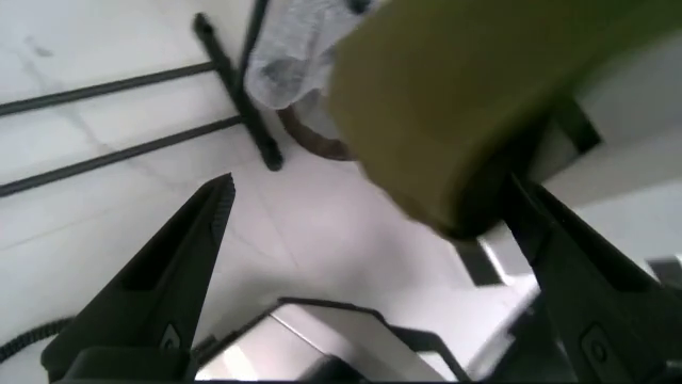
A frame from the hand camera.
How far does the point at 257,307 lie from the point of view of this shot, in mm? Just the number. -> 681
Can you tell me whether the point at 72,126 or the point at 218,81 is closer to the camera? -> point at 72,126
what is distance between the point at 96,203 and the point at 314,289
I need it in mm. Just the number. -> 453
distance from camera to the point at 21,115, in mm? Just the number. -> 611
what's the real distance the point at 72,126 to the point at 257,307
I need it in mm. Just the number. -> 493
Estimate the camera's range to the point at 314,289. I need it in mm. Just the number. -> 744
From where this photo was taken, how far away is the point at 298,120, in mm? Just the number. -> 680
